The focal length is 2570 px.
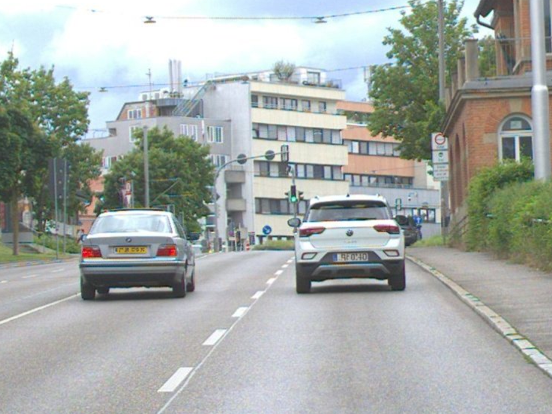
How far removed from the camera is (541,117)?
72.6m

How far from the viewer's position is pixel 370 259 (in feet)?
132

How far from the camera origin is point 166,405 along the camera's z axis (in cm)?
1869

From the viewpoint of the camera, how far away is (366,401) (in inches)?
757

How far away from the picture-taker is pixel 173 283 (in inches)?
1553

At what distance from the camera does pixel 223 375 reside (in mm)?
22097
